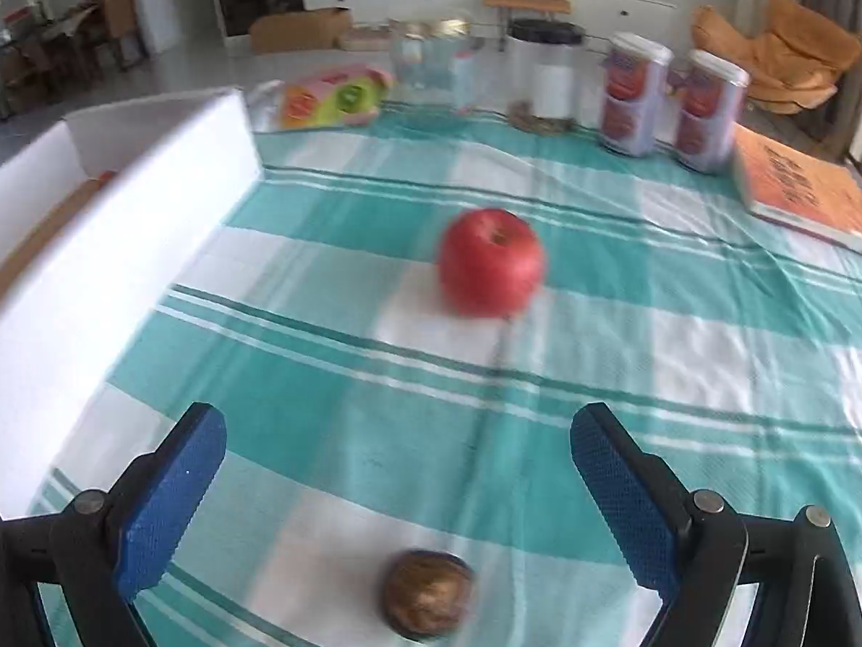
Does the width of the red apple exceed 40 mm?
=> Yes
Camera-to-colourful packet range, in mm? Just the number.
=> 472
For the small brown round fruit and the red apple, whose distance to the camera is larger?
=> red apple
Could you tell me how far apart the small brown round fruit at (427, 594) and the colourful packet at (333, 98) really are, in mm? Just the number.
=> 473
